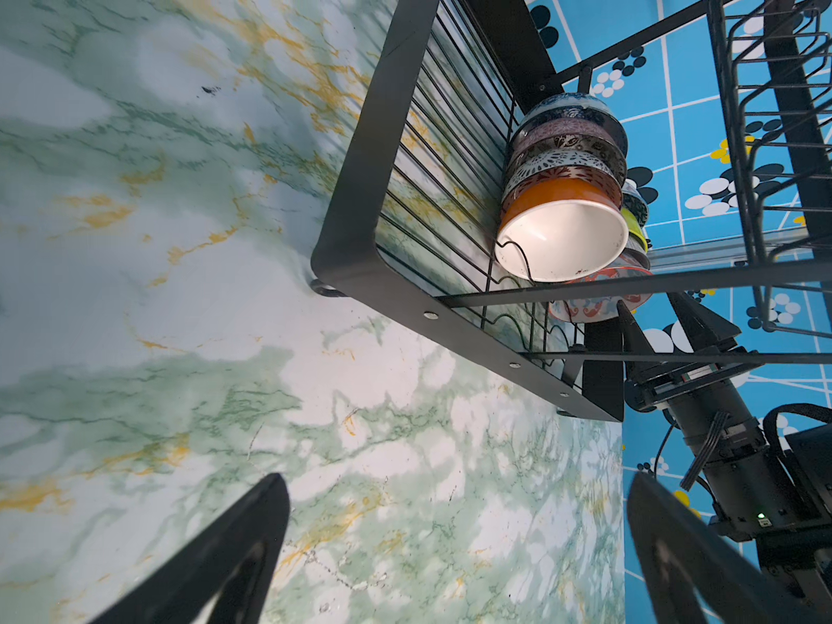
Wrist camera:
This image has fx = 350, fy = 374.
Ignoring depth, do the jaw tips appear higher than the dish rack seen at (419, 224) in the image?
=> Nope.
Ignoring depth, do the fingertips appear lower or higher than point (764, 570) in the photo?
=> Higher.
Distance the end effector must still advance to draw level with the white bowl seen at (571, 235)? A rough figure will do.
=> 28 centimetres.
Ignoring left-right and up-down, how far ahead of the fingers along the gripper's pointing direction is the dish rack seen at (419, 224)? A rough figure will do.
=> 21 centimetres.
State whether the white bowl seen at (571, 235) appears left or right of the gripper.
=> Right.
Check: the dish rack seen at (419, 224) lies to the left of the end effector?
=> Yep.
